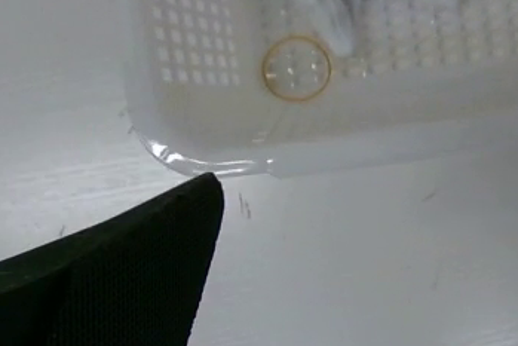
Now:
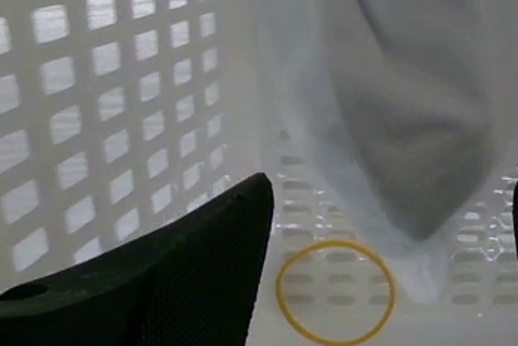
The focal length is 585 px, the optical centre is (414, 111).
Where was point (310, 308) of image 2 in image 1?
[282, 81]
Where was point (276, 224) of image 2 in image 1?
[258, 26]
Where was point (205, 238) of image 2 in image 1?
on the gripper
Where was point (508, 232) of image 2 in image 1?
[389, 18]
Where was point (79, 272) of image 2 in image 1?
on the gripper
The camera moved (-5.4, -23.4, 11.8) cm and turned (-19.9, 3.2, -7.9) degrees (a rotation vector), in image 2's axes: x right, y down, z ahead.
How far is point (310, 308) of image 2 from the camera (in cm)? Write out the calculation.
Match in image 1: (282, 81)
Lens distortion: small
Corrected for the turn = (282, 81) rotated by (19.9, -3.2, 7.9) degrees = (254, -160)
Shift in y = -160 - 308 = -468 px
Pixels from centre = -160 - 111 = -271 px
Depth = (focal length * move down - pixels from centre * move ahead) / shift = (585 * (-23.4) - (-271) * 11.8) / (-468) = (-13689 - (-3197.8)) / (-468) = -10491.2 / (-468) = 22.4 cm
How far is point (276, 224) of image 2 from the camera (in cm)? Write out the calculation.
Match in image 1: (258, 26)
Lens distortion: small
Corrected for the turn = (258, 26) rotated by (19.9, -3.2, 7.9) degrees = (230, -233)
Shift in y = -233 - 224 = -457 px
Pixels from centre = -233 - 111 = -344 px
Depth = (focal length * move down - pixels from centre * move ahead) / shift = (585 * (-23.4) - (-344) * 11.8) / (-457) = (-13689 - (-4059.2)) / (-457) = -9629.8 / (-457) = 21.1 cm
